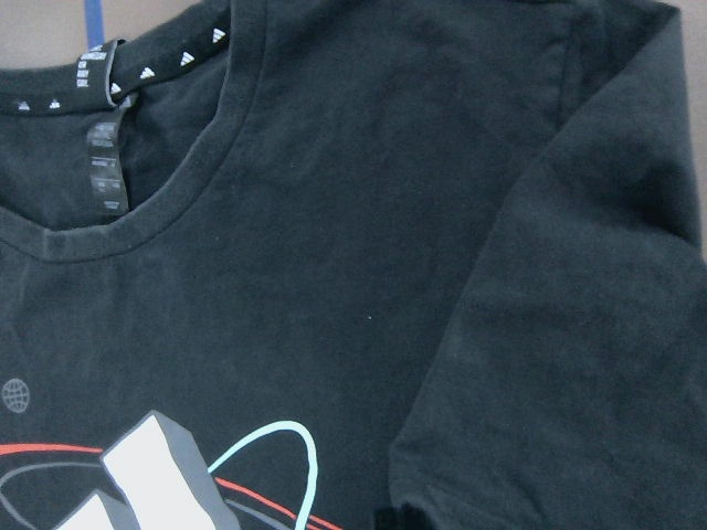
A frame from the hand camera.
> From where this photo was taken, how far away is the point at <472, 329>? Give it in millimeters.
192 mm.
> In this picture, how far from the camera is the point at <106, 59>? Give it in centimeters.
24.3 cm.
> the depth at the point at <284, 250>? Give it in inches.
8.8 in.
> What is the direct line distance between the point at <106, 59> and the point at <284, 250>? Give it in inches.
5.0 in.
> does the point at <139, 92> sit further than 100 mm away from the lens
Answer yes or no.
Yes.
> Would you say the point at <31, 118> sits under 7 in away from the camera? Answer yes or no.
No.
